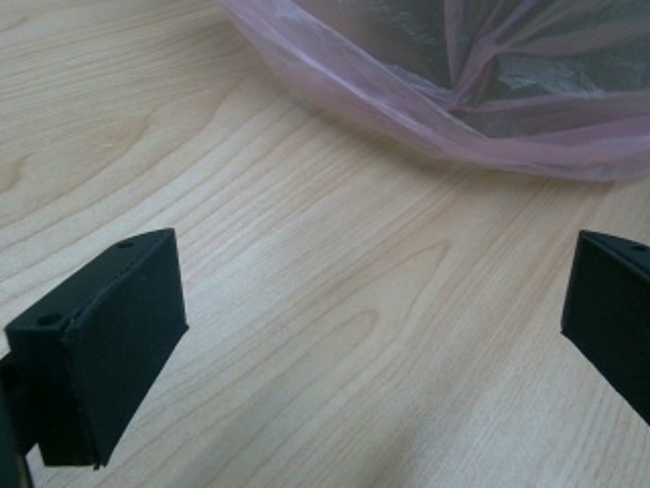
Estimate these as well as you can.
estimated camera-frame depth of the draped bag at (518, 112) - 18.3 cm.
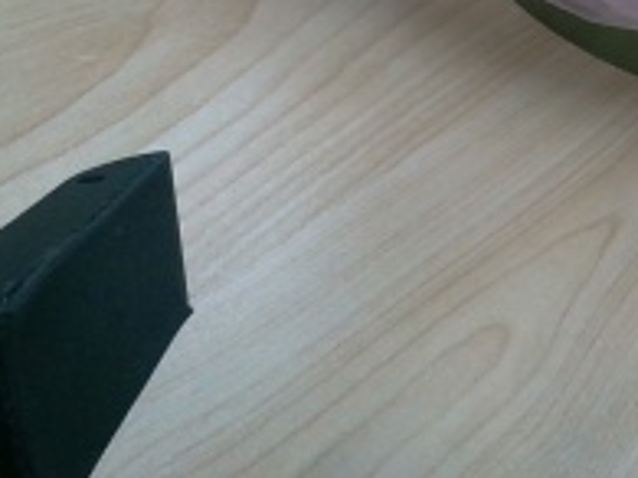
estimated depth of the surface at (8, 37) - 19.2 cm.
